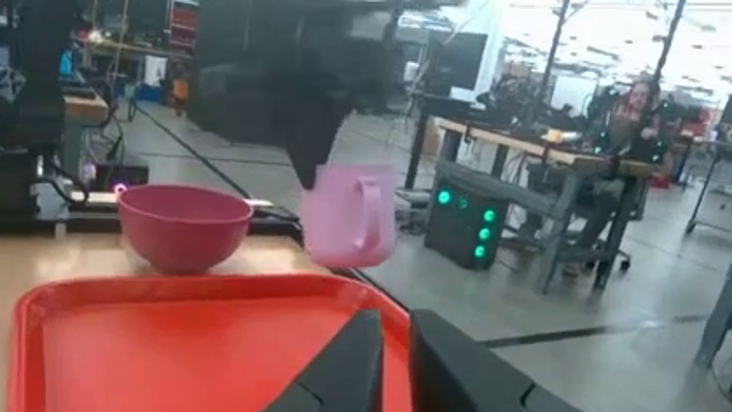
Lateral shift needed to align the end effector with the tray near (154, 357) in centimeters? Roughly is fine.
=> Left 16 cm.
Self-check: in my camera frame, up or down to aim at the tray near (154, 357)?
=> Down.
From the wrist camera view, how far is the pale pink mug near (348, 201) from the fingertips in centimeters? Roughly is fine.
=> About 39 cm.
What's the depth to the tray near (154, 357) in centimeters? Roughly is fine.
=> About 46 cm.
